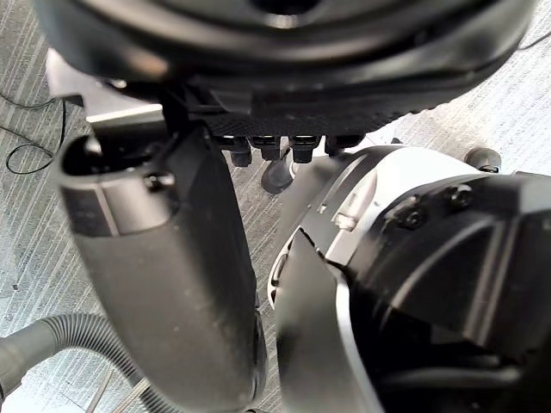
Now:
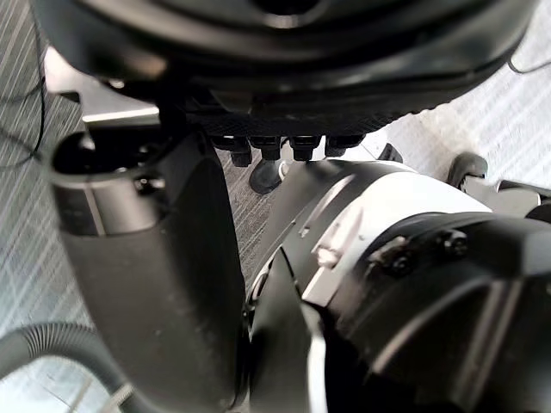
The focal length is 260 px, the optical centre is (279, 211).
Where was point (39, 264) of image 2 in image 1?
[57, 267]
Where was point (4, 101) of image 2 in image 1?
[28, 107]
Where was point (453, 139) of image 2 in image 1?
[465, 135]
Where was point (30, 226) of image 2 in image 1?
[49, 230]
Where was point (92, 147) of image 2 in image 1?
on the gripper
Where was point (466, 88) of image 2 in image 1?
on the gripper
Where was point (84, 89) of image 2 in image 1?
on the gripper
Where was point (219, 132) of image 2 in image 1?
on the gripper
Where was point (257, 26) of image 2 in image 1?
on the gripper
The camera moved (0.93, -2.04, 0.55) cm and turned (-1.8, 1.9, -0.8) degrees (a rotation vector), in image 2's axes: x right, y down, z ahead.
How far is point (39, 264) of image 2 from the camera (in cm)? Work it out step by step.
Same point in image 1: (57, 267)
Lens distortion: small
Without the rotation = (57, 267) rotated by (1.8, -1.9, 0.8) degrees = (42, 257)
Shift in y = 257 - 264 = -7 px, too small to triangulate
Depth ≈ 70.7 cm
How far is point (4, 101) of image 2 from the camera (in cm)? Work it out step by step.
Same point in image 1: (28, 107)
Lens distortion: too large to triangulate
Depth ≈ 59.6 cm
